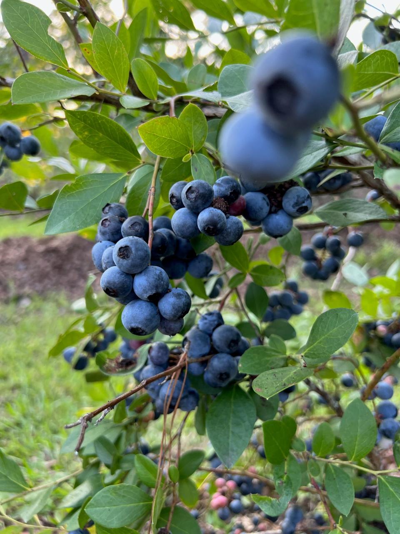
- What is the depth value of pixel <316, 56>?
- about 96 mm
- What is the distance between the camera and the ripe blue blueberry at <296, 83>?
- about 94 mm
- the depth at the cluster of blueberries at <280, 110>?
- about 96 mm
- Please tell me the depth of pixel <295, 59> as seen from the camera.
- about 95 mm
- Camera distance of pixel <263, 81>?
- about 96 mm
